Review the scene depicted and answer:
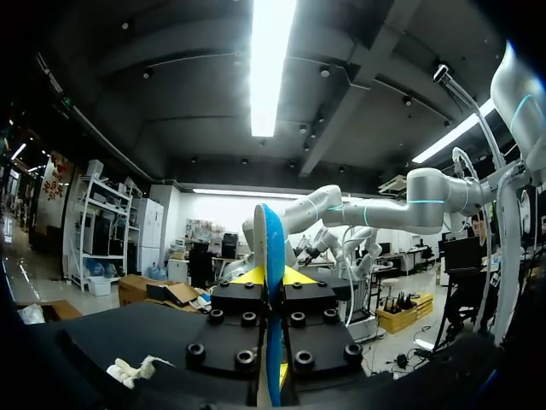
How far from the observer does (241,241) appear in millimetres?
4662

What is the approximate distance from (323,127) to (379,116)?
122.5 cm

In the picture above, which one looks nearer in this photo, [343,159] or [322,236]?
[322,236]

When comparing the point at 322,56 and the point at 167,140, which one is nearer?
the point at 322,56

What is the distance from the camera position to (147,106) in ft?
8.108

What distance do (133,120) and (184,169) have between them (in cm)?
216.5

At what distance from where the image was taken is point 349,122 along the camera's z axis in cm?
312.5

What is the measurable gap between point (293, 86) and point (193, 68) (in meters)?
1.575

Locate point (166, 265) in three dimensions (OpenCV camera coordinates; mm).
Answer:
(-2697, 1626, 3717)

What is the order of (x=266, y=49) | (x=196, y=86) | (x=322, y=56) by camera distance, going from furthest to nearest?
(x=196, y=86) → (x=322, y=56) → (x=266, y=49)

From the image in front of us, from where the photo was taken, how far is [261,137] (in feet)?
12.209

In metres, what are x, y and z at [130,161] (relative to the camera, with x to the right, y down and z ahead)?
(-3.301, -0.876, 3.072)

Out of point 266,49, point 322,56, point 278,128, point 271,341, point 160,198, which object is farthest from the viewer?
point 160,198

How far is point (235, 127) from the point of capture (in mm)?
3408

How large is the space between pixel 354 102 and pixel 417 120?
6.199 feet

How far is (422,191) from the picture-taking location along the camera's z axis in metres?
0.352

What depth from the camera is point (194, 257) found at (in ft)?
10.693

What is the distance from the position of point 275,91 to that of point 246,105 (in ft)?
4.832

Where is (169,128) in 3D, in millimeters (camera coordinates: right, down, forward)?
(-2296, -1563, 3226)

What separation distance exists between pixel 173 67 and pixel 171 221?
3.748m

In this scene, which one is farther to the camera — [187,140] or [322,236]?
[187,140]

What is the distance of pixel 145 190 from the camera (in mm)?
4086

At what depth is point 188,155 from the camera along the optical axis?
4.302m
